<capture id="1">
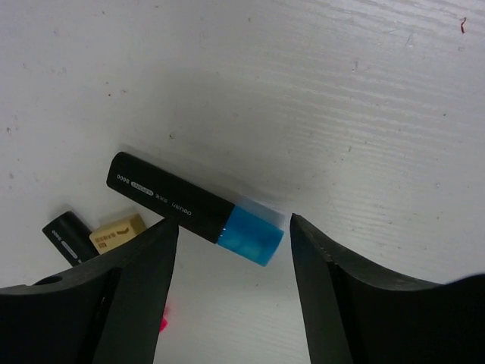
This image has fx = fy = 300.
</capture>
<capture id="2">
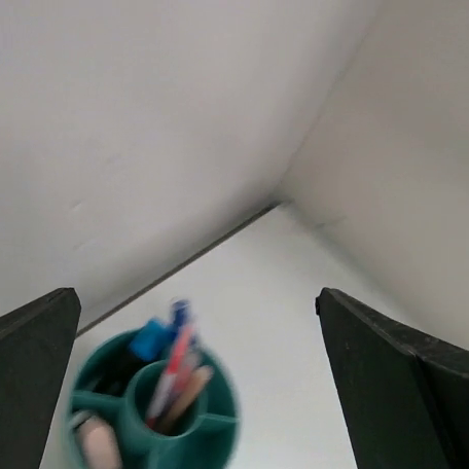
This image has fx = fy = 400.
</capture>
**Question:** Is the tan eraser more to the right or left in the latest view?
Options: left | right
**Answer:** left

